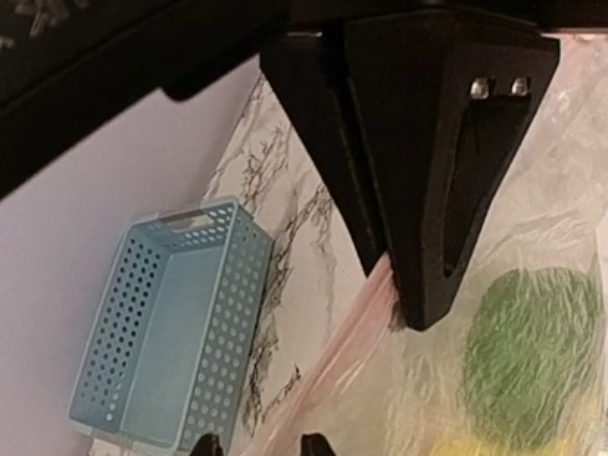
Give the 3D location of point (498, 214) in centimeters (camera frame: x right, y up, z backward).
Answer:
(6.5, 0.4, -15.7)

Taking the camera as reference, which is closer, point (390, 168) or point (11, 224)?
point (390, 168)

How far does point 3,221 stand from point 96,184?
0.140 meters

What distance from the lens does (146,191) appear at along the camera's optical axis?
0.687 metres

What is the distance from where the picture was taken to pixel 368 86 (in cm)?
8.7

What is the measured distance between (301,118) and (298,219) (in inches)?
19.83

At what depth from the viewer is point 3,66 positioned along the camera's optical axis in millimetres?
34

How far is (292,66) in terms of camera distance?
98 mm

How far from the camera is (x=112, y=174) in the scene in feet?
2.116

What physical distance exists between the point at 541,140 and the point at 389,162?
0.324 ft

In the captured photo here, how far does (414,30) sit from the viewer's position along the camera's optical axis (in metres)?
0.075

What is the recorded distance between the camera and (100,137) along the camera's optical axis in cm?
62.7

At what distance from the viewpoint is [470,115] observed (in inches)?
4.34

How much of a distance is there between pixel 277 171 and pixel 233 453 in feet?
1.214

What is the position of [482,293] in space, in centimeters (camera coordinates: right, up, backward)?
(5.6, -2.1, -15.0)

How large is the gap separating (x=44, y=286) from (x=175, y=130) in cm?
30.3

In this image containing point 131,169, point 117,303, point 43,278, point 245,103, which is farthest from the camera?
point 245,103

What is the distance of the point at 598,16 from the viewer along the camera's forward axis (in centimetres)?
8.8

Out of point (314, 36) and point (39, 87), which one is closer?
point (39, 87)

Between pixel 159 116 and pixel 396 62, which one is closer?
pixel 396 62

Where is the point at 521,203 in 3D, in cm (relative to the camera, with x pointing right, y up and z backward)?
(7.5, 0.7, -16.0)

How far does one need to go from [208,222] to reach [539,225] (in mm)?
496

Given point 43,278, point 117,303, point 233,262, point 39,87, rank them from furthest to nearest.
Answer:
point 117,303 > point 43,278 > point 233,262 > point 39,87
